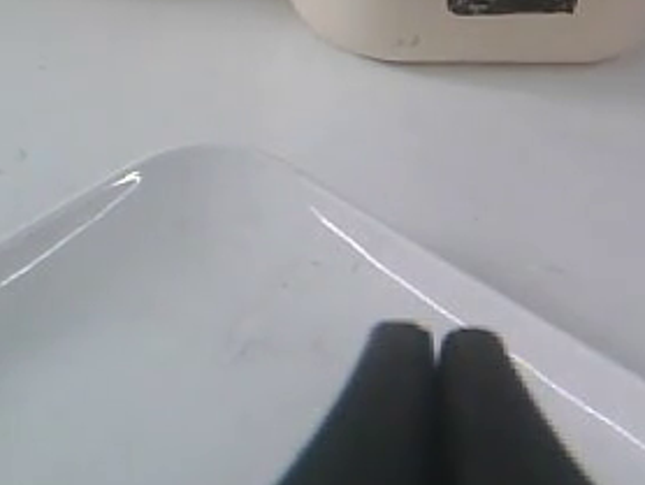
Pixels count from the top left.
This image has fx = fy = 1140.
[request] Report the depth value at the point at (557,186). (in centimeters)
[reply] 41.2 cm
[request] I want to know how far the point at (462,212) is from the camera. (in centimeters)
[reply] 39.8 cm
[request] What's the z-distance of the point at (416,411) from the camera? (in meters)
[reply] 0.098 m
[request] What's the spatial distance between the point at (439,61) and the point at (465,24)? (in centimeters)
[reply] 2.3 cm
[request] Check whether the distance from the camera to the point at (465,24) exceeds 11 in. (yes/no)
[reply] yes
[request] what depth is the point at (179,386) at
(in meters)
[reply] 0.327 m
